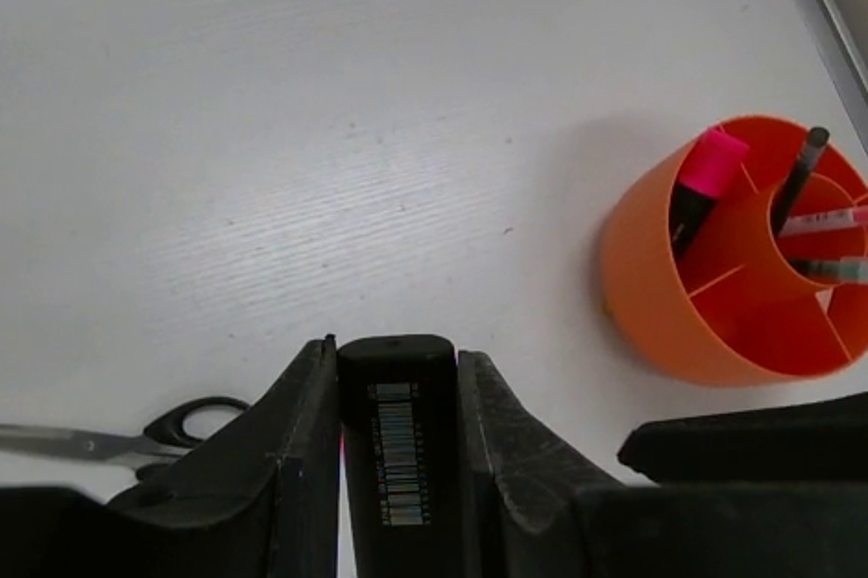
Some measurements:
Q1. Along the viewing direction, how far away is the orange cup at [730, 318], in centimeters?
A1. 41.2 centimeters

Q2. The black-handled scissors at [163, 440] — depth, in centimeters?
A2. 36.8 centimeters

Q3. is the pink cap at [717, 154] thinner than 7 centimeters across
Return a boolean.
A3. true

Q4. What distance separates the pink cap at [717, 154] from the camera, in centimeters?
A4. 38.3 centimeters

